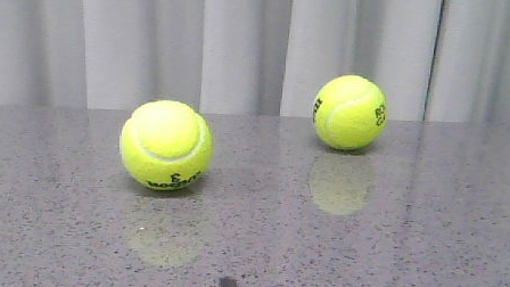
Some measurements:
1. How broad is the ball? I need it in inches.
That'd be about 2.5 inches.
